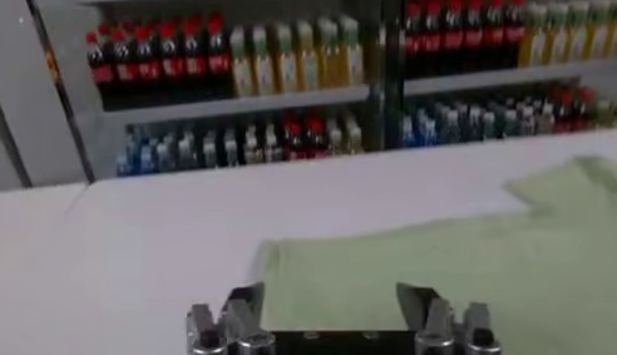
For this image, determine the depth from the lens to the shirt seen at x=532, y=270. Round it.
~0.4 m
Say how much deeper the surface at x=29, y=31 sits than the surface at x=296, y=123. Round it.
~0.3 m
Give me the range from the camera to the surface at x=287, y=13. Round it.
~1.5 m
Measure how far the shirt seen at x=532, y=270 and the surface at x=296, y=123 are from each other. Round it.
~1.1 m
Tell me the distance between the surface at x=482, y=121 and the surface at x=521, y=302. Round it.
~1.2 m
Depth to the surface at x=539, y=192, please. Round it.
~0.6 m
